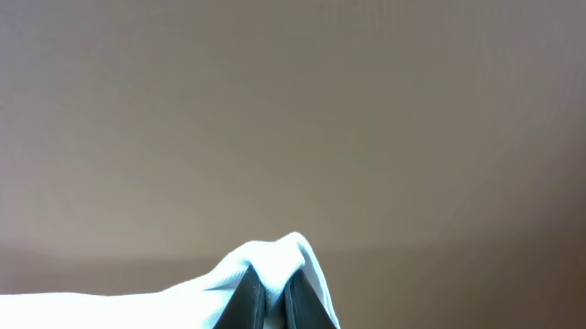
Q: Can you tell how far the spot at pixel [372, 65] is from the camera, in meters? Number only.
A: 0.26
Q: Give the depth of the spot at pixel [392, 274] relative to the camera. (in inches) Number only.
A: 14
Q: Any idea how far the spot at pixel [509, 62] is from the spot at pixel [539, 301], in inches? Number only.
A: 11
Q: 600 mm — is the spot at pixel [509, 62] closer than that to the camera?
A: yes
